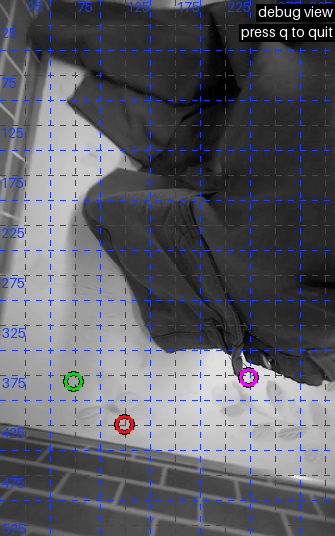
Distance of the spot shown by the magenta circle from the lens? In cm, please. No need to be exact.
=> 33 cm
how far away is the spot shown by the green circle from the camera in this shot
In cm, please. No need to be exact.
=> 36 cm
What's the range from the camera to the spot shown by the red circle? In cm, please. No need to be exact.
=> 34 cm
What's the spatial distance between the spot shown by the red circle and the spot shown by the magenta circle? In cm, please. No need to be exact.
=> 23 cm
